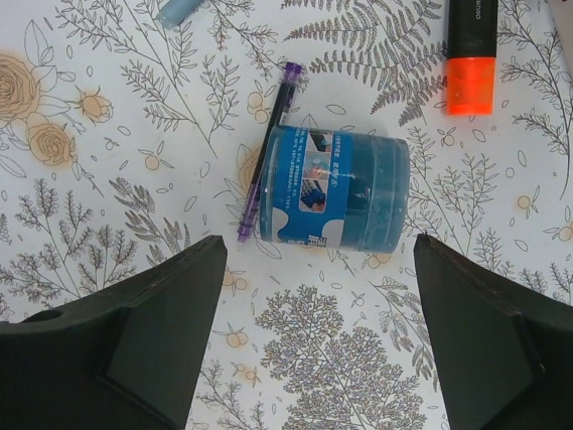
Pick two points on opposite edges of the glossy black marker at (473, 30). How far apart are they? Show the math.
Real span ~ 2.7 cm
Opposite edges: (448, 30), (496, 31)
Span in the image = sqrt((496 - 448)**2 + (31 - 30)**2) = 48 px
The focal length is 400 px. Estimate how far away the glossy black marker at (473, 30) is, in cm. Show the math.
Distance = focal length * real span / span in the image = 400 * 2.7 / 48 = 22.5 cm
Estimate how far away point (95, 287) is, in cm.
26.9
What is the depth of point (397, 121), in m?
0.243
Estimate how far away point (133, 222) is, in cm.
25.9
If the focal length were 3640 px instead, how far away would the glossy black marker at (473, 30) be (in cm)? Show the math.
Distance = focal length * real span / span in the image = 3640 * 2.7 / 48 = 204.8 cm
